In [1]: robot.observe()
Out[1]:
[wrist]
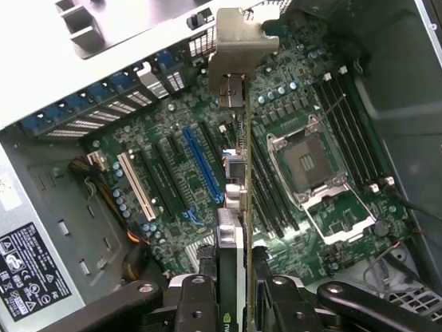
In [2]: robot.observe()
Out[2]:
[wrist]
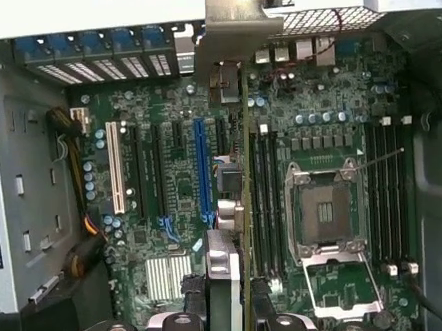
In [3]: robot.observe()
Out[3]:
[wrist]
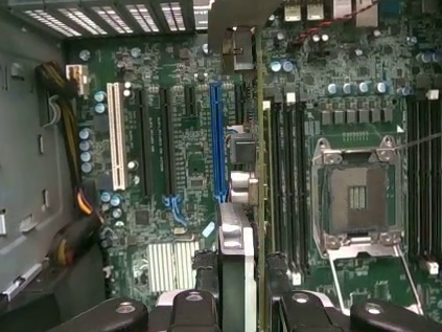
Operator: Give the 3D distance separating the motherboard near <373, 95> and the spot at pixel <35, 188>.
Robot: 27.0 cm
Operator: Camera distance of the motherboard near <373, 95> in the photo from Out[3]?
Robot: 34.2 cm
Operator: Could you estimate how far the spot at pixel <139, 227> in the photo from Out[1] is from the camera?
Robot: 37.9 cm
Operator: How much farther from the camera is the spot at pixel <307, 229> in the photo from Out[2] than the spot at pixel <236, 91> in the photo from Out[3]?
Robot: 5.2 cm
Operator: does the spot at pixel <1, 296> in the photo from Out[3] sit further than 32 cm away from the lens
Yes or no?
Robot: no
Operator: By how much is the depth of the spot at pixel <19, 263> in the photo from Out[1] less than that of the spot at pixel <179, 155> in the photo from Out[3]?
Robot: 10.7 cm
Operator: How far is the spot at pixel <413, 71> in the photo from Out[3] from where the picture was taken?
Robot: 34.1 cm
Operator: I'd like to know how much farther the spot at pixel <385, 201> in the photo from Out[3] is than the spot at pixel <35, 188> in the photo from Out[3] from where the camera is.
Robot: 7.9 cm
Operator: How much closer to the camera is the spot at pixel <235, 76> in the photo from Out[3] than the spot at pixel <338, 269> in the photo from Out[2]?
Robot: 6.0 cm
